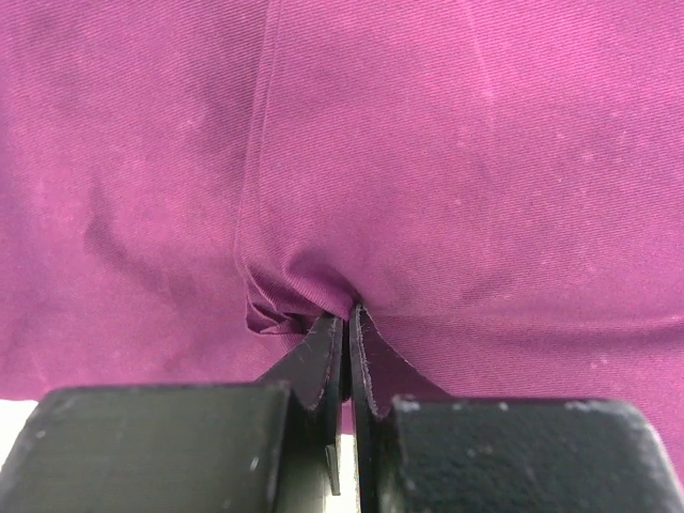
(1) distance from camera to point (32, 306) in inches?
Solution: That's 5.8 inches.
(2) Find the depth of point (66, 291). Answer in inches.
Solution: About 5.7 inches from the camera.
(3) how far away is point (297, 484) from the camera in this shot
Answer in inches.
Solution: It's 1.8 inches away.
(4) Give me the depth of point (12, 262). Answer in inches.
Solution: About 5.6 inches from the camera.
(5) Q: distance between point (274, 140) and point (289, 321) in inches?
Solution: Estimated: 2.2 inches.
(6) What's the spatial distance between point (297, 484) and point (32, 306) in inches?
Solution: It's about 5.8 inches.
(7) what depth is point (406, 177) at
Answer in inches.
Solution: Around 4.8 inches.
(8) Estimate the real-world distance between point (406, 177) and point (66, 291). Answer in inches.
Solution: ~4.8 inches
